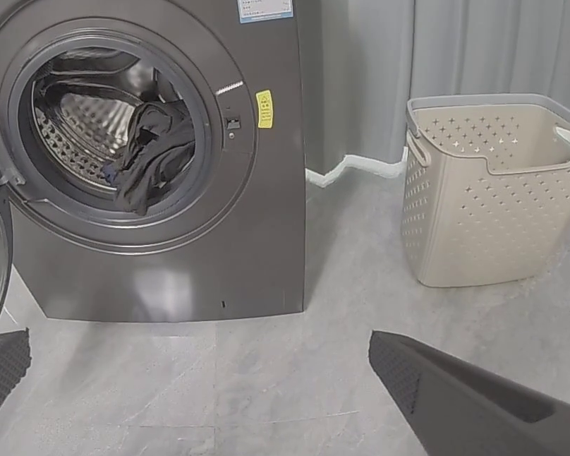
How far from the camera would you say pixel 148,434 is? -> 60.5cm.
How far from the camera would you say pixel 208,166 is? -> 53.3cm.
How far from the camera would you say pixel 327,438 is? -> 61.7cm.
